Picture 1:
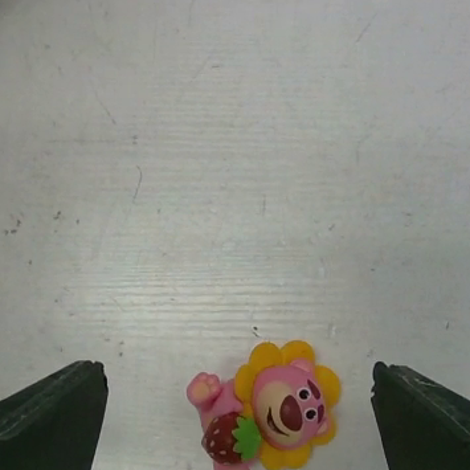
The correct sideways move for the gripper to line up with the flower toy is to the right.
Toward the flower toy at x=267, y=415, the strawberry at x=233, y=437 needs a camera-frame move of 1.4 centimeters right, 0.8 centimeters up and 0.4 centimeters forward.
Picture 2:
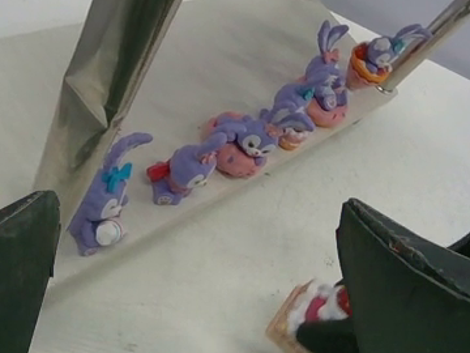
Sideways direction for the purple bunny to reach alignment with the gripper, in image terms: right.
